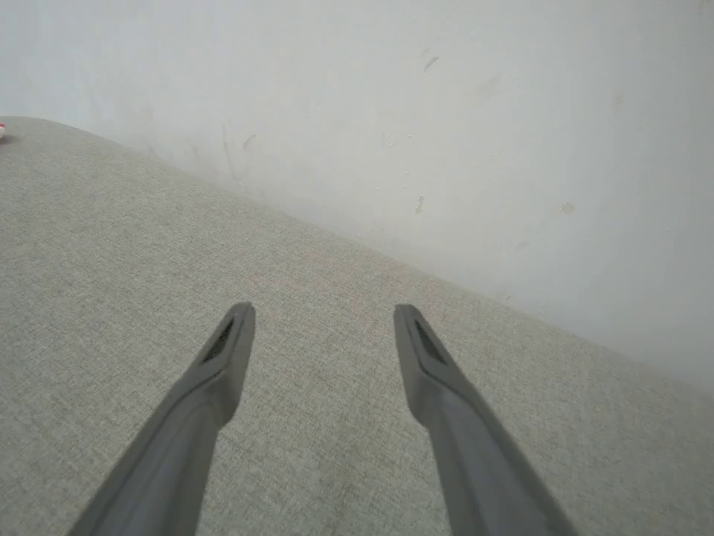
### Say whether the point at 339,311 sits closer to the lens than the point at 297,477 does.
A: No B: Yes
A

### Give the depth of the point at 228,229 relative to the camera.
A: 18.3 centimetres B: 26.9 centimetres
B

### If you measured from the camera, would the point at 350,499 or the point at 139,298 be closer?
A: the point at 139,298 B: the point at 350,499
B

